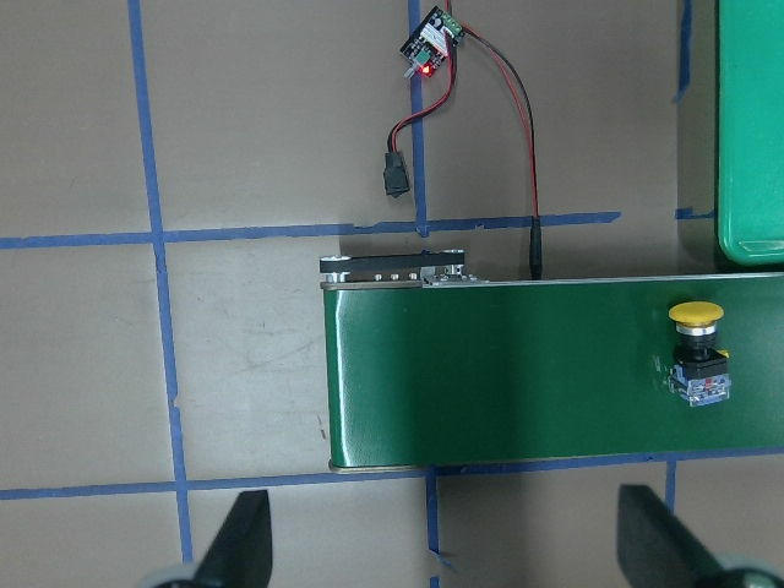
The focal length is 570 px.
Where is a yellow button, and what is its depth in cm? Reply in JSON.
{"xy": [690, 312], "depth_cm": 46.0}
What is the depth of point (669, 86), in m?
0.51
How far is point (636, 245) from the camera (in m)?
0.53
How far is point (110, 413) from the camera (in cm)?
53.4
